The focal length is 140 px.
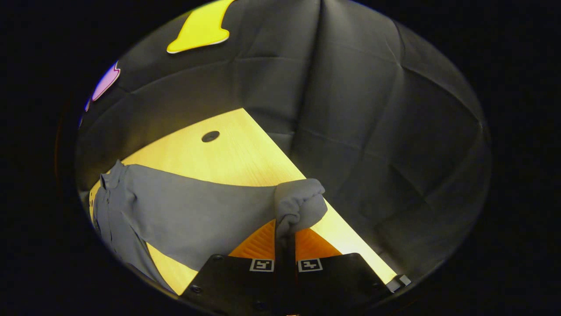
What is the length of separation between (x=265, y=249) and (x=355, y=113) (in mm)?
466

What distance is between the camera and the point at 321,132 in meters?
0.497

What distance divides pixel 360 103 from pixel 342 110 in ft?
0.234

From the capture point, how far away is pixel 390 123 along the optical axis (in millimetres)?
330

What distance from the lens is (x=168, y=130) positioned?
0.362 m

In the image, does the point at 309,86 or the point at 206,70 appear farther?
the point at 309,86

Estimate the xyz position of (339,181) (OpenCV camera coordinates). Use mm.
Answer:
(249, 93, 560)

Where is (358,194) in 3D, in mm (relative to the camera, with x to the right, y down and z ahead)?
(331, 158, 529)

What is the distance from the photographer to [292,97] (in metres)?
0.489

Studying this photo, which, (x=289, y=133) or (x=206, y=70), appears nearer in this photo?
(x=206, y=70)

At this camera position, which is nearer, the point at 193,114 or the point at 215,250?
the point at 215,250

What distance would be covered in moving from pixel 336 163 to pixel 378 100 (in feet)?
1.033

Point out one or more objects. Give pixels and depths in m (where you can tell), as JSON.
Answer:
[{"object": "sleeve", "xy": [197, 210], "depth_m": 0.176}, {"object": "bunched cuff", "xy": [300, 204]}]

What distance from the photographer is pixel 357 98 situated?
356 mm

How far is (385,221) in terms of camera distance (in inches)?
18.05

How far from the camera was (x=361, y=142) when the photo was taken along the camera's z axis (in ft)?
1.401

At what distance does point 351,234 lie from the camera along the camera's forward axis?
0.541ft

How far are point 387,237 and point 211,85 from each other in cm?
100.2
